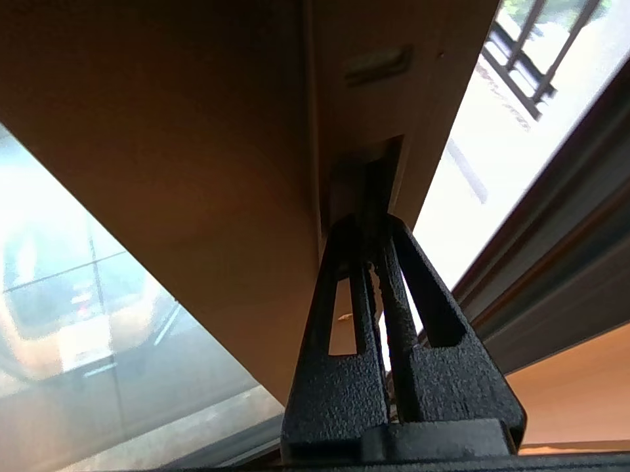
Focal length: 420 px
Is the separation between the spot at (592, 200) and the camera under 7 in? no
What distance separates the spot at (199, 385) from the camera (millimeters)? 1158 mm
